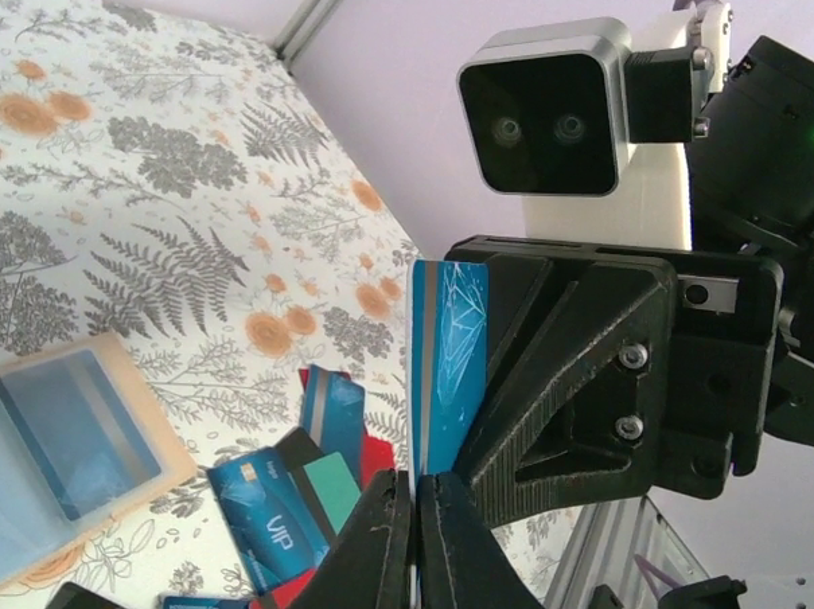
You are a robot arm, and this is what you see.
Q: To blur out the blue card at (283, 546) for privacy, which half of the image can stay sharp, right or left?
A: right
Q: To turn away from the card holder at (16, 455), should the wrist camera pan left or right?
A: right
